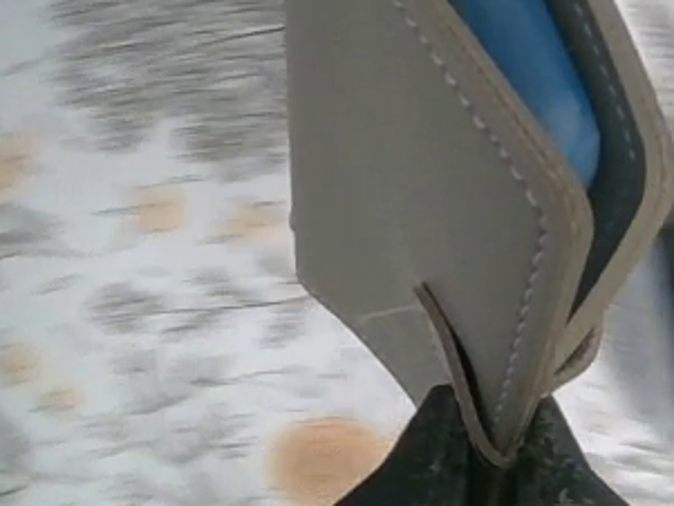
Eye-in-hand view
Estimate the distance between the camera and point [75, 72].

295 mm

Estimate the distance between the camera and point [370, 406].

331 mm

Estimate the distance between the camera and point [45, 433].

333 mm

Estimate the distance between the camera and point [216, 410].

332 mm

Estimate the distance between the camera and point [233, 202].

307 mm

Estimate the distance between the camera and point [14, 160].

303 mm

